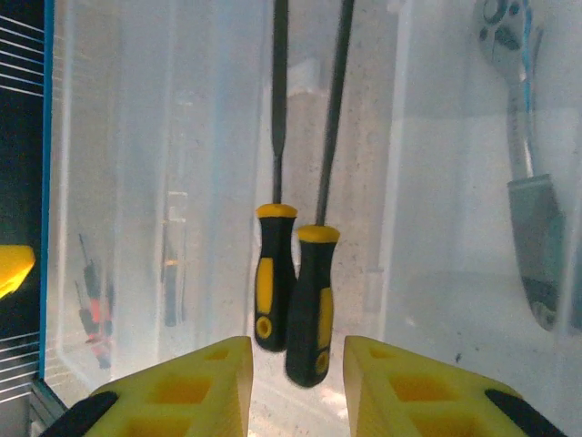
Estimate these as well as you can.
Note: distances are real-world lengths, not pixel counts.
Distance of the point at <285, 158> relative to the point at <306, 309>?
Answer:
14.4 cm.
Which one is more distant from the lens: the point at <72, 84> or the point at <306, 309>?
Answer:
The point at <72, 84>.
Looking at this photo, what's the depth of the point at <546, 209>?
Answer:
15.5 cm.
